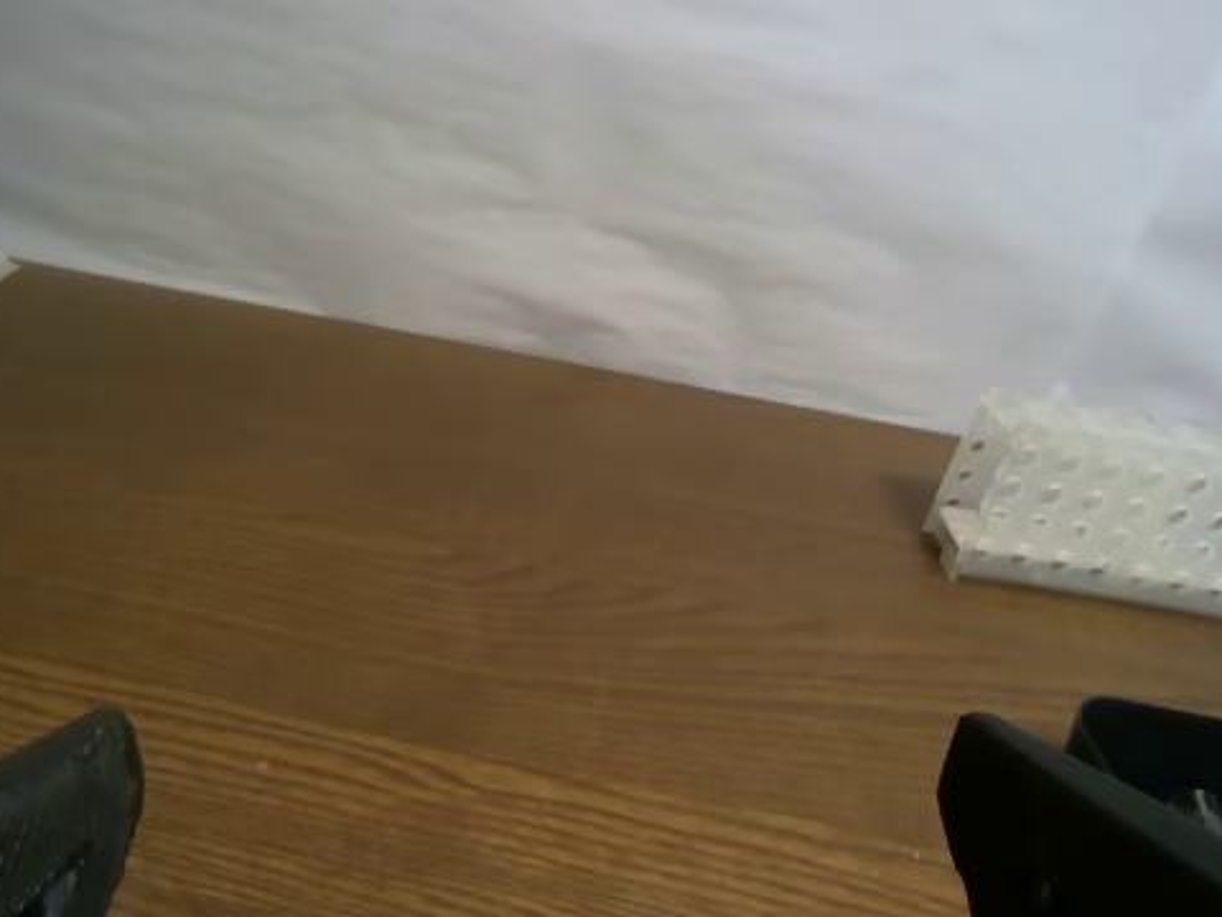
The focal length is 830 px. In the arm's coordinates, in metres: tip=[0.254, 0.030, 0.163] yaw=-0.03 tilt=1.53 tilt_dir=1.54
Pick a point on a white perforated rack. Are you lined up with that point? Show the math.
White perforated rack: at (1116, 505)
Going straight down, the gripper lands: below the picture
Error right in the picture ~ 0.310 m
Error up in the picture ~ 0.304 m
Picture right, in the arm's axes = (cos(yaw), sin(yaw)) = (cos(-0.03), sin(-0.03)) = (1.000, -0.030)
Picture up, in the arm's axes = (-sin(yaw), cos(yaw)) = (0.030, 1.000)
Move = error right * picture right + error up * picture up = 0.310 * (1.000, -0.030) + 0.304 * (0.030, 1.000) = (0.319, 0.295) m
Target = tip + move = (0.254, 0.030) + (0.319, 0.295) = (0.573, 0.325) m
Distance to move = sqrt(0.319**2 + 0.295**2) = 0.434 m
Lined up (within 0.02 m)? 0.434 >= 0.02, so no
